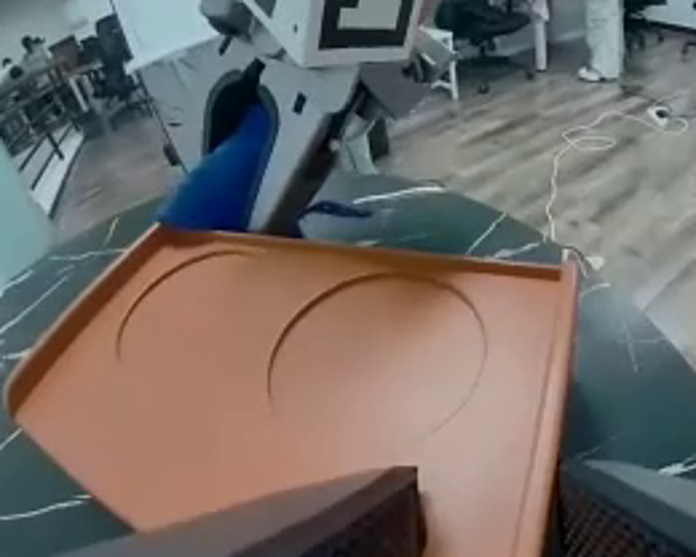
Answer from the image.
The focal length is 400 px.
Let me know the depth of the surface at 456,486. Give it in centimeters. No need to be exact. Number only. 11
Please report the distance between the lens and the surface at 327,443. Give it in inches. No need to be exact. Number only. 5
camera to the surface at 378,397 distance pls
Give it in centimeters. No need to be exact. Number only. 14
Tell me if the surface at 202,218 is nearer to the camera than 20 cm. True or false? false
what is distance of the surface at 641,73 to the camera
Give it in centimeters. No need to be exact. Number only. 211
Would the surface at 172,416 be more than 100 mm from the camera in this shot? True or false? true
